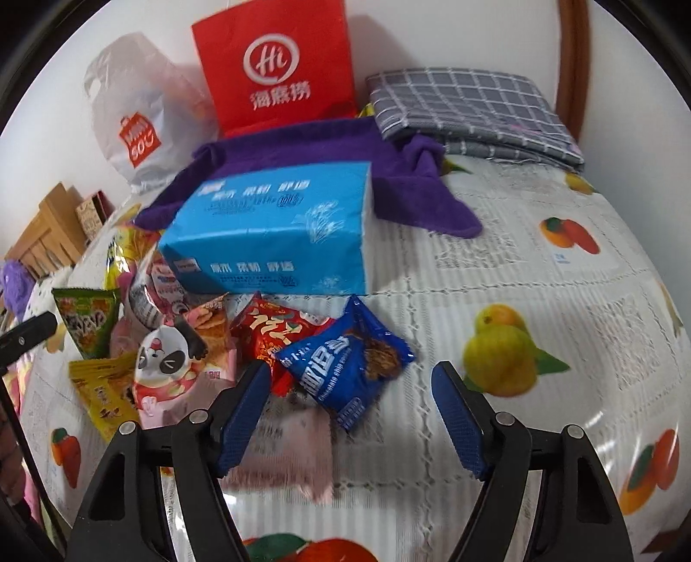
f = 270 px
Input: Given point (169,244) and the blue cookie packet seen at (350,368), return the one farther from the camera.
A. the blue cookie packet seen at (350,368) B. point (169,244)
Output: B
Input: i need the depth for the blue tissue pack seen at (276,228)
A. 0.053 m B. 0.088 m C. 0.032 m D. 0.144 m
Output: D
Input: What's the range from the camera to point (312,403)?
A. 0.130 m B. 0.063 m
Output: A
